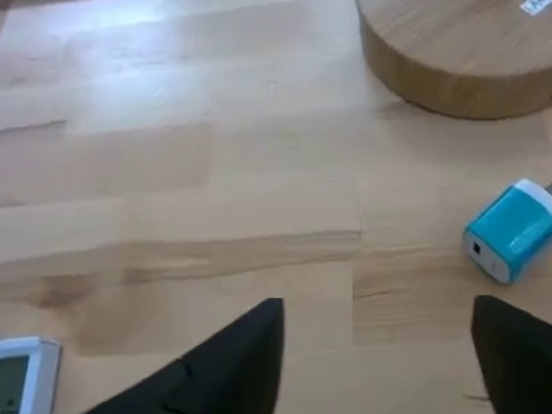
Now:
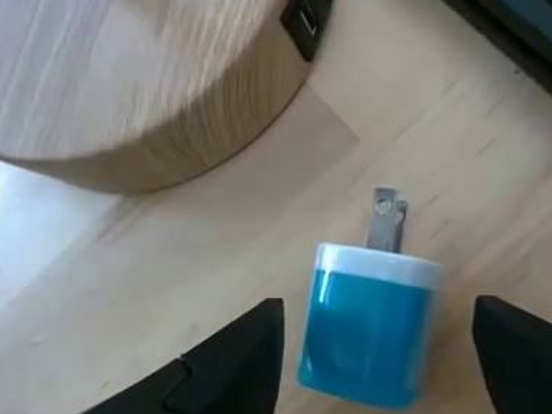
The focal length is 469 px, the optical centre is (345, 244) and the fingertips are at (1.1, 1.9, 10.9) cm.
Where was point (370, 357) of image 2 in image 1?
[517, 239]
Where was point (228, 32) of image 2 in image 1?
[538, 57]
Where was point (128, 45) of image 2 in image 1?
[484, 31]
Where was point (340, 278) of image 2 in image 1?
[522, 195]
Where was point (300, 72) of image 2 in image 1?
[545, 102]
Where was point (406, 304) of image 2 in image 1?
[547, 227]
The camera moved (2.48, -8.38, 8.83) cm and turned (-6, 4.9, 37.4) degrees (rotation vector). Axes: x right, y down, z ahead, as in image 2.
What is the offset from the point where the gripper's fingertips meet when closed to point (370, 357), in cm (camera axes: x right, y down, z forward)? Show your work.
Match in image 1: (517, 239)
Lens distortion: small
Corrected for the turn = (517, 239) rotated by (6, -4.9, -37.4) degrees = (425, 103)
Disparity in y = 103 - 357 = -254 px
Pixels from centre = 103 - 244 = -141 px
Depth = (focal length * move down - pixels from centre * move ahead) / disparity = (469 * (-8.38) - (-141) * 8.83) / (-254) = (-3930.22 - (-1245.03)) / (-254) = -2685.19 / (-254) = 10.6 cm
Right of the camera = (x - centre x) * depth / focal length = (370 - 345) * 10.6 / 469 = 0.6 cm
Down from the camera = (y - centre y) * depth / focal length = (357 - 244) * 10.6 / 469 = 2.6 cm
Offset = (right, down, depth) - fingertips = (0.6, 2.6, 10.6) - (1.1, 1.9, 10.9) = (-0.5, 0.7, -0.3) cm
Between the fingers? yes
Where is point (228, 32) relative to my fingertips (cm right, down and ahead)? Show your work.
Match in image 1: (538, 57)
Lens distortion: small
Corrected for the turn = (538, 57) rotated by (6, -4.9, -37.4) degrees = (332, -66)
Disparity in x = 332 - 228 = 104 px
Pixels from centre = 332 - 345 = -13 px
Depth = (focal length * move right - pixels from centre * move ahead) / disparity = (469 * 2.48 - (-13) * 8.83) / 104 = (1163.12 - (-114.79)) / 104 = 1277.91 / 104 = 12.3 cm
Right of the camera = (x - centre x) * depth / focal length = (228 - 345) * 12.3 / 469 = -3.1 cm
Down from the camera = (y - centre y) * depth / focal length = (32 - 244) * 12.3 / 469 = -5.6 cm
Offset = (right, down, depth) - fingertips = (-3.1, -5.6, 12.3) - (1.1, 1.9, 10.9) = (-4.2, -7.5, 1.4) cm
Between the fingers? no
